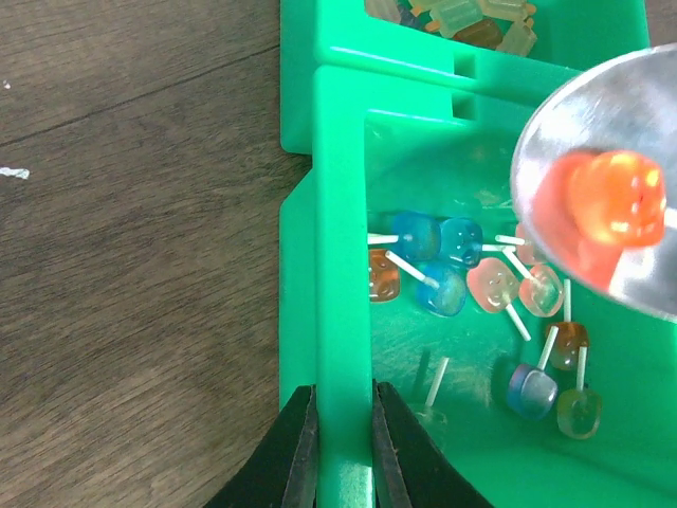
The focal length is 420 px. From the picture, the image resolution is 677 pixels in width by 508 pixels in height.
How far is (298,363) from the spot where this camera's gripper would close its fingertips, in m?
0.034

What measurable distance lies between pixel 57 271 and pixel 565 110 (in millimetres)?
151

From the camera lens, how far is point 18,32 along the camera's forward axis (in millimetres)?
137

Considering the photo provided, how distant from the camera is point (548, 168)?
0.089 m

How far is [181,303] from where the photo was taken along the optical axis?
14.4 centimetres

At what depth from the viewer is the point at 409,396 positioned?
0.162m

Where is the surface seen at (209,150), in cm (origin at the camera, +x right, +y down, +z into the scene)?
(-4.9, -4.0, 15.4)

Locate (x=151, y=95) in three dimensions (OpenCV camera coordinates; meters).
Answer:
(-0.069, -0.059, 0.149)

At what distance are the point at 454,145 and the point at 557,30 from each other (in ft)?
0.507

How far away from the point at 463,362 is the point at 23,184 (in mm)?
173

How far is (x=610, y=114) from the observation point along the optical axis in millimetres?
91

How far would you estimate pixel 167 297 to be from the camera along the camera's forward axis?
0.469 ft

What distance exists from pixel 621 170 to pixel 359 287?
60 mm

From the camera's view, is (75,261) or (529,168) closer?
(529,168)

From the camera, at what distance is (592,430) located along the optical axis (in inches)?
7.12

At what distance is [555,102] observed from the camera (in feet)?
0.279

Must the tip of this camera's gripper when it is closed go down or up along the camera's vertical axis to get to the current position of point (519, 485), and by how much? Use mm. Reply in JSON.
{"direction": "down", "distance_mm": 45}

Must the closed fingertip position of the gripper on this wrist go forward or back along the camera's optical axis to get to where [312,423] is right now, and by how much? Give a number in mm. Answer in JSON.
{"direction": "back", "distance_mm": 21}

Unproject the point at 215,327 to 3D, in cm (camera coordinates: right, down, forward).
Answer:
(-4.5, 2.5, 14.7)

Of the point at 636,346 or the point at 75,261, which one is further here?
the point at 636,346

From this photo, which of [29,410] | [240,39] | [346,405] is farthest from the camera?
[240,39]

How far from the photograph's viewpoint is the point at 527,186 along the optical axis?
0.087 metres

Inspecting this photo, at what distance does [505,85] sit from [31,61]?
0.495 ft

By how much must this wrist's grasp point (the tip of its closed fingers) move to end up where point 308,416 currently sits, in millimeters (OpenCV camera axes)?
(-7, -6, -19)

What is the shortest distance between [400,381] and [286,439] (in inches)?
4.00

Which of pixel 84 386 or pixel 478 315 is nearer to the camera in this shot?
pixel 84 386

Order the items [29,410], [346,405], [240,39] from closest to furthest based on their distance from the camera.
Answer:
[346,405] < [29,410] < [240,39]
